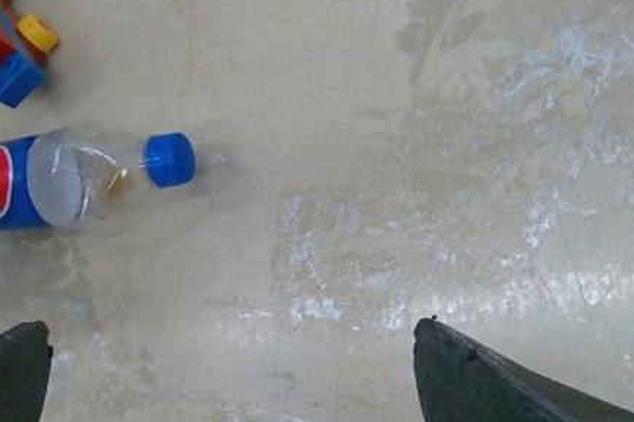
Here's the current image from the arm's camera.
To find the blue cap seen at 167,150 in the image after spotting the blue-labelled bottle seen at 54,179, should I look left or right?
Right.
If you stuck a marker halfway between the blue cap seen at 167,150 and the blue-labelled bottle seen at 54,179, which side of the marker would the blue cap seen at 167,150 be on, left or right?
Right.
